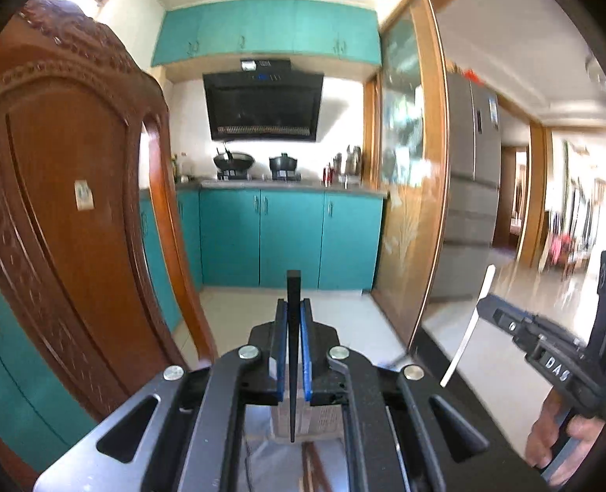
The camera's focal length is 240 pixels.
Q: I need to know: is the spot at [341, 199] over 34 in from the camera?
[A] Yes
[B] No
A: A
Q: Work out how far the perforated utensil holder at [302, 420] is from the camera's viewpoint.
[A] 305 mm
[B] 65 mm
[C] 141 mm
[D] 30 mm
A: A
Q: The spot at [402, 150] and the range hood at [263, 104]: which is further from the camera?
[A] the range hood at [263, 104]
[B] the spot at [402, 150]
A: A
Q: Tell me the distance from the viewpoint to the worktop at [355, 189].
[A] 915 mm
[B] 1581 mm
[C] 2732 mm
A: B
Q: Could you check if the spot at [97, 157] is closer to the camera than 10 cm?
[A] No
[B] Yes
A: A
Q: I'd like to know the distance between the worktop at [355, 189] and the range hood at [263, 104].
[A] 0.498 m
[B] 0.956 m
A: B
